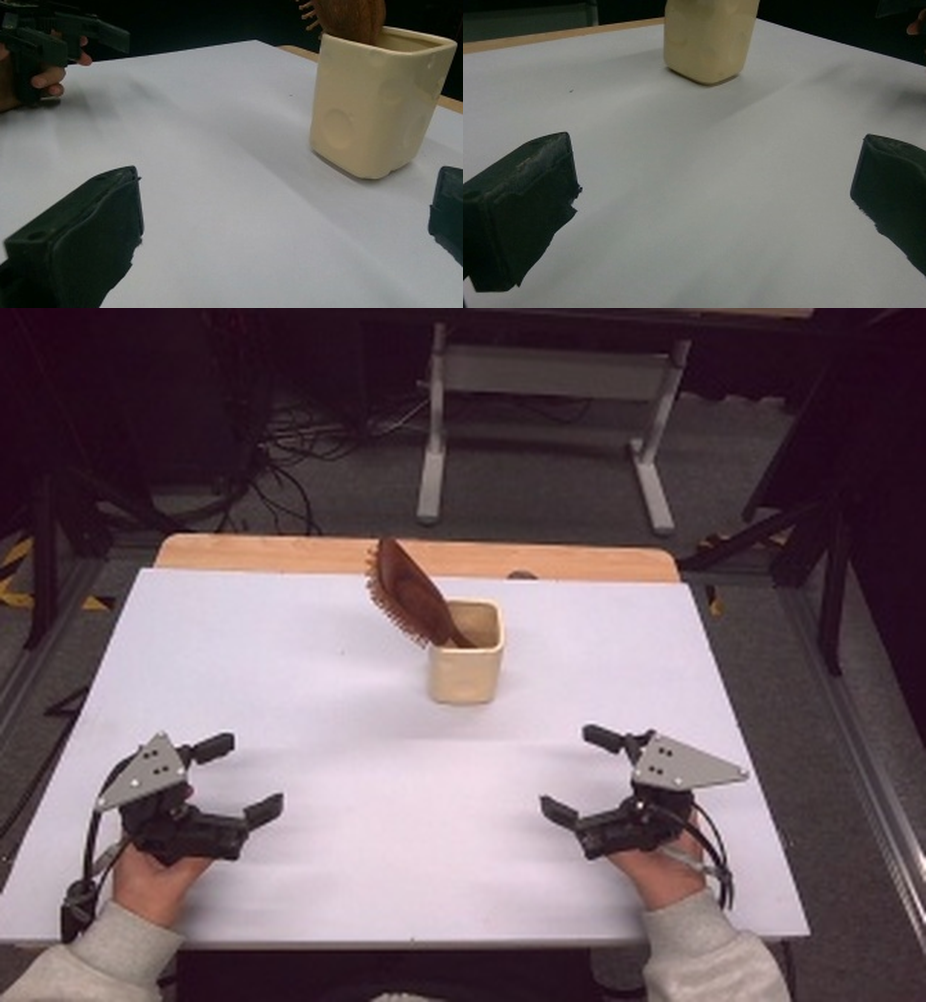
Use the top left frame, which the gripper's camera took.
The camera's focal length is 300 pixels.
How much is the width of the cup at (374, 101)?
about 9.8 cm
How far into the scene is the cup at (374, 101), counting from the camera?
about 21.3 cm
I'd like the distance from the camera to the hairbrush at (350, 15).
about 23.3 cm
